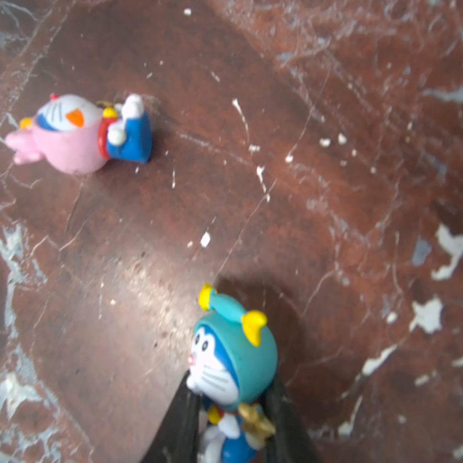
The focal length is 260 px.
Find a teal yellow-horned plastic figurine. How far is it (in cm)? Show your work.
Position in the image: (233, 359)
Endpoints: (189, 373), (274, 375)
Size in the image = √((274 - 189)² + (375 - 373)²) = 85 px
Real size ≈ 2.6 cm
Distance from the camera = focal length · real size / size in the image = 260 · 2.6 / 85 = 8.0 cm
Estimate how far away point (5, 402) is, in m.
0.122
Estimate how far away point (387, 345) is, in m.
0.091
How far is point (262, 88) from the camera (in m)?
0.108
